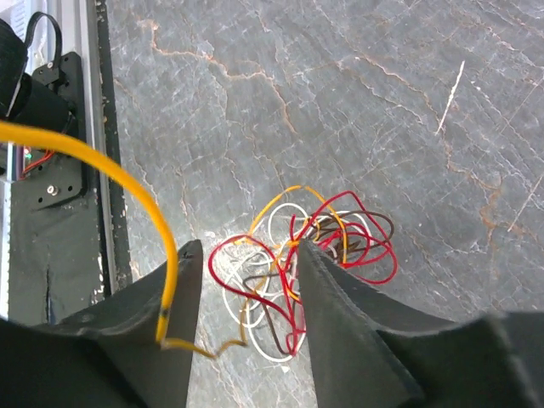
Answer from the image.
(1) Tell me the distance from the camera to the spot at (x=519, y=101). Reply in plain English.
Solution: Roughly 28.9 cm.
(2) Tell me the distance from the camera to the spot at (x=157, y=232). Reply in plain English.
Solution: Roughly 34.3 cm.
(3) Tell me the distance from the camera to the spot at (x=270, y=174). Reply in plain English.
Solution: Roughly 32.9 cm.
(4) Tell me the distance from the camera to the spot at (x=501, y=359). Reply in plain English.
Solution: Roughly 3.7 cm.
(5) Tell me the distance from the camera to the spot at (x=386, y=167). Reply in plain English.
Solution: Roughly 30.2 cm.
